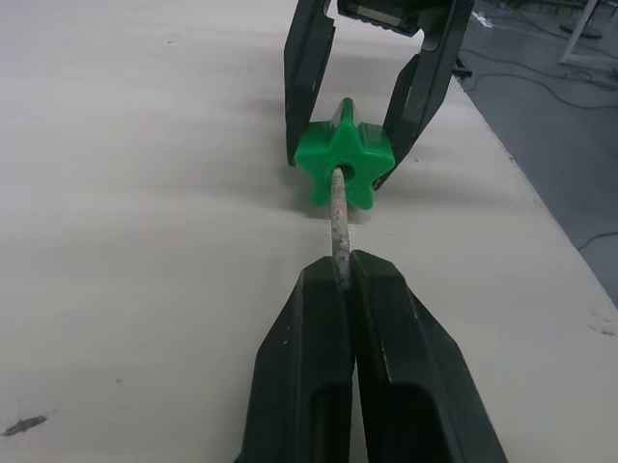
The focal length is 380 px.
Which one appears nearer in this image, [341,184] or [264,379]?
[264,379]

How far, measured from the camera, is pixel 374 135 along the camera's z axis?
0.137 metres

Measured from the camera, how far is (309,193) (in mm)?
152

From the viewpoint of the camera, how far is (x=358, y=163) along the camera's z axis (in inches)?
4.91

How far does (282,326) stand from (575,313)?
104 millimetres

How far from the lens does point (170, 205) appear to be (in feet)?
0.455

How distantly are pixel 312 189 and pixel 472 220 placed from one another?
6.5 cm

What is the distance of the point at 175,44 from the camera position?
0.261m

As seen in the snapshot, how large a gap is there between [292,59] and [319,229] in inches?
2.46

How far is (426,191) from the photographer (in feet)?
0.525

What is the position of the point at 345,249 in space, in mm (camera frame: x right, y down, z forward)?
(9, 5, 98)

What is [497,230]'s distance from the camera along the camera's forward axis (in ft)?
0.484

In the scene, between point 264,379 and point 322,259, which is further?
point 322,259

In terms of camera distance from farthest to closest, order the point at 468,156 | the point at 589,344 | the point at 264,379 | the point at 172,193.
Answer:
the point at 468,156
the point at 172,193
the point at 589,344
the point at 264,379

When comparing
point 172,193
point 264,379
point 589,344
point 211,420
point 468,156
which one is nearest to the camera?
point 264,379

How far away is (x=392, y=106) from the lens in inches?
5.73

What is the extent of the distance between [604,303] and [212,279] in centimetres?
12.9

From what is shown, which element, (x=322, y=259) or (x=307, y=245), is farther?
(x=307, y=245)

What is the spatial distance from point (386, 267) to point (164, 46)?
248 mm

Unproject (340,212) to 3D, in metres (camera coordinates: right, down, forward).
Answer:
(0.009, -0.005, 0.110)

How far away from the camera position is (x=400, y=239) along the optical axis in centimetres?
13.7

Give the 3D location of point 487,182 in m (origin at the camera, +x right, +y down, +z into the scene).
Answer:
(0.080, -0.022, 0.171)
